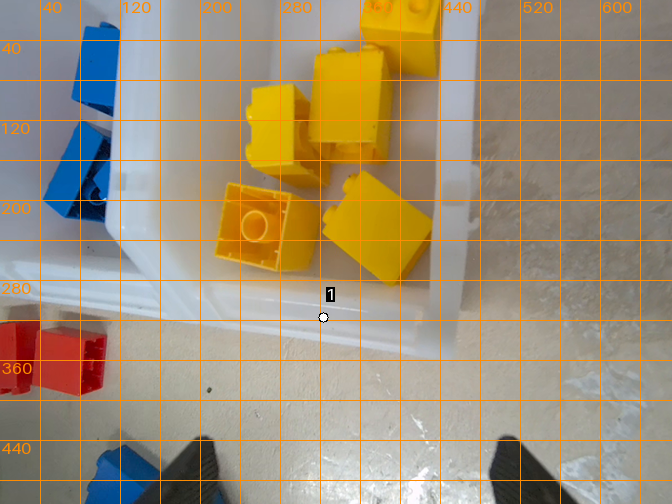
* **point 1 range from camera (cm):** 16.1
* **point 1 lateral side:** left
